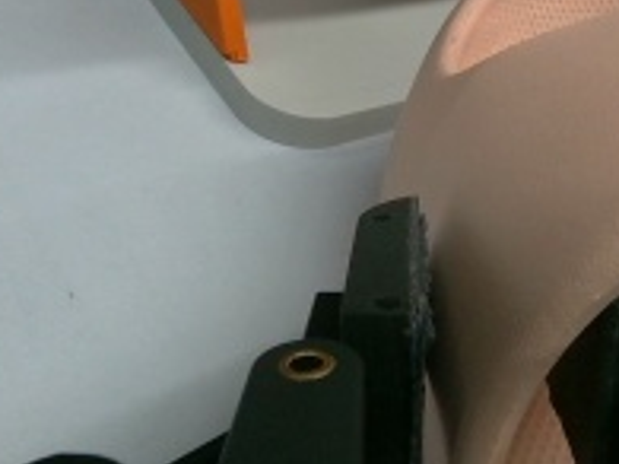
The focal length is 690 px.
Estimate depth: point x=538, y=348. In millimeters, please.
72 mm.
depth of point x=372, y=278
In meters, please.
0.082 m.
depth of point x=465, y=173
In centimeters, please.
9.7 cm.
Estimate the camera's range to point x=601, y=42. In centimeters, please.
9.3 cm.
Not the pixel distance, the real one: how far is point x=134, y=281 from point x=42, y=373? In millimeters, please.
28 mm.
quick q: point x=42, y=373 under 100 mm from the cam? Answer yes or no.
No.
